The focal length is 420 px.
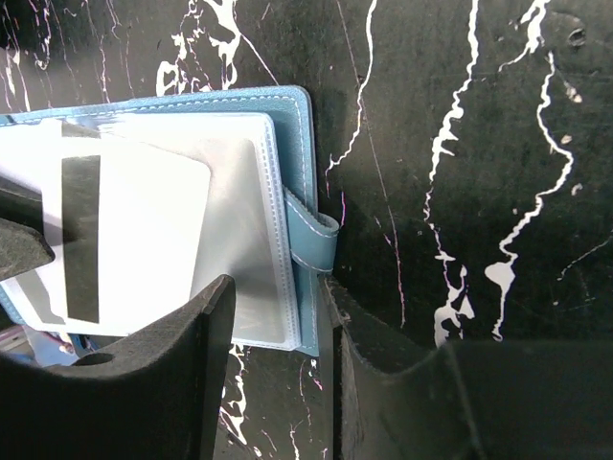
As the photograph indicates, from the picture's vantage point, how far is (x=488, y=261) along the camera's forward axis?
0.109 m

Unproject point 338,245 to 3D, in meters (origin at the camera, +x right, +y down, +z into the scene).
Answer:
(0.011, 0.005, 0.142)

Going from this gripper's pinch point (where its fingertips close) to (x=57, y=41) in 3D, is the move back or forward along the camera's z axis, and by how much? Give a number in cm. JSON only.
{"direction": "forward", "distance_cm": 8.3}

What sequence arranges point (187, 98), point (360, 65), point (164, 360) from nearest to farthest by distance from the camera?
point (164, 360) → point (360, 65) → point (187, 98)

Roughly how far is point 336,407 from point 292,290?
6.3 cm

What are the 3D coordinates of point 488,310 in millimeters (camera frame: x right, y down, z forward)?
(49, 22, 114)

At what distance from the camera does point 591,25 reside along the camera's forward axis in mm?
79

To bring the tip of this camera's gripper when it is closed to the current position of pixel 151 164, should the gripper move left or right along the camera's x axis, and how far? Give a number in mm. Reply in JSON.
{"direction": "left", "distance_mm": 37}

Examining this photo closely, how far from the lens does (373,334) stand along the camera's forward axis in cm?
8.8

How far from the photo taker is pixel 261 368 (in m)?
0.206

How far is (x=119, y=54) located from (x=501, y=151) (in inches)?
6.93

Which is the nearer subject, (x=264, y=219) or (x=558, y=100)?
(x=558, y=100)

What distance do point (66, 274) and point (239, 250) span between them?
2.74 inches

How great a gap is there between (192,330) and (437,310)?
73mm

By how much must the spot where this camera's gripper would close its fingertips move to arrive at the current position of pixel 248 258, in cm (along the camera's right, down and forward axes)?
(-0.8, -0.9, -0.2)

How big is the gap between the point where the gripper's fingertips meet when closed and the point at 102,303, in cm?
7.0

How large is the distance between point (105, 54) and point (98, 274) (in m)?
0.115

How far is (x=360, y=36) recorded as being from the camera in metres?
0.111

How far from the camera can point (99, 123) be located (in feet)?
0.414

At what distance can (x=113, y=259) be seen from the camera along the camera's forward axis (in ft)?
0.487

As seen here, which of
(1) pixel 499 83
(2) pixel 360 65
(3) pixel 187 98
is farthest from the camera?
(3) pixel 187 98

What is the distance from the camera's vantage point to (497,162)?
0.325 ft

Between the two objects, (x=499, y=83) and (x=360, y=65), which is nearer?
(x=499, y=83)

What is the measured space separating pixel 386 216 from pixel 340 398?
0.058 m

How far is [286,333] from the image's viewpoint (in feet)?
0.537

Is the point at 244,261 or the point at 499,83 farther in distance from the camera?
the point at 244,261

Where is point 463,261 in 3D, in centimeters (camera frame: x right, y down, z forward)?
(4.2, 0.9, 11.4)
